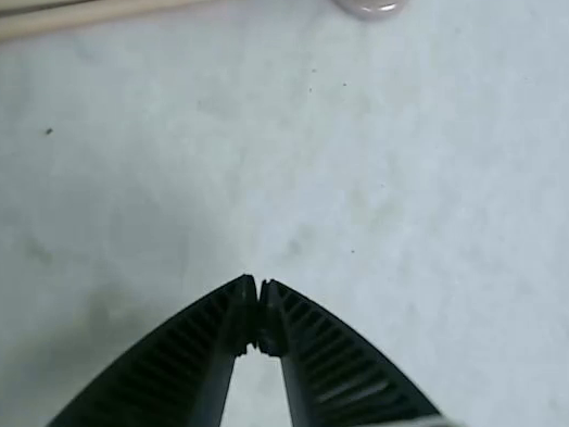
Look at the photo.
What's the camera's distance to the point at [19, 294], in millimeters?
132mm
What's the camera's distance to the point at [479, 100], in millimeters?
200mm
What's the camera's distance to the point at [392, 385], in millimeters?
92mm
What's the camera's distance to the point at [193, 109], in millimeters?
156mm
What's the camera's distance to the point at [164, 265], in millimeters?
146mm
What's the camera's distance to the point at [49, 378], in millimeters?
131mm
